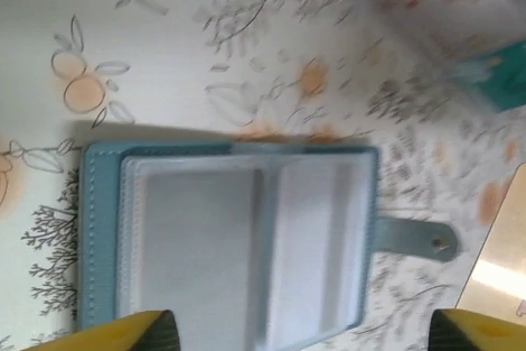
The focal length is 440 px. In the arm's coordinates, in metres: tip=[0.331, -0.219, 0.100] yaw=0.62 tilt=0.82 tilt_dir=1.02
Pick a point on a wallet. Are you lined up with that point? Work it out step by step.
Wallet: at (235, 260)
Spot straight below the gripper: (148, 250)
Error right in the image ≈ 0.037 m
Error up in the image ≈ -0.014 m
Image right, in the arm's axes = (cos(yaw), sin(yaw)) = (cos(0.62), sin(0.62)) = (0.814, 0.581)
Image up, in the arm's axes = (-sin(yaw), cos(yaw)) = (-0.581, 0.814)
Move = error right × image right + error up × image up = 0.037 × (0.814, 0.581) + (-0.014) × (-0.581, 0.814) = (0.038, 0.010) m
New position = tip + move = (0.331, -0.219) + (0.038, 0.010) = (0.369, -0.209) m
Length of the move = √(0.038² + 0.010²) = 0.039 m
Lined up (within 0.02 m)? 0.039 ≥ 0.02, so no
